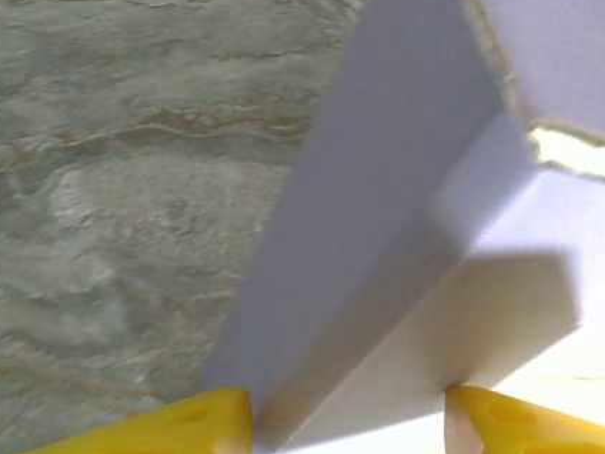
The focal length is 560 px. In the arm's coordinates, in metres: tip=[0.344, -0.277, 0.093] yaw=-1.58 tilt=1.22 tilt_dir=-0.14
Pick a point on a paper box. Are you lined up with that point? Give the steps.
Paper box: at (547, 152)
Where the gripper would land, going straight down: (347, 420)
Gap right in the image ~ -0.004 m
Gap up in the image ~ -0.003 m
Image right, in the arm's axes = (cos(yaw), sin(yaw)) = (cos(-1.58), sin(-1.58)) = (-0.009, -1.000)
Image up, in the arm's axes = (-sin(yaw), cos(yaw)) = (1.000, -0.009)
Move = gap right * image right + gap up * image up = -0.004 * (-0.009, -1.000) + (-0.003) * (1.000, -0.009) = (-0.003, 0.004) m
Target = tip + move = (0.344, -0.277) + (-0.003, 0.004) = (0.341, -0.273) m
Distance to move = sqrt((-0.003)**2 + 0.004**2) = 0.005 m
Lined up (within 0.02 m)? 0.005 < 0.02, so yes
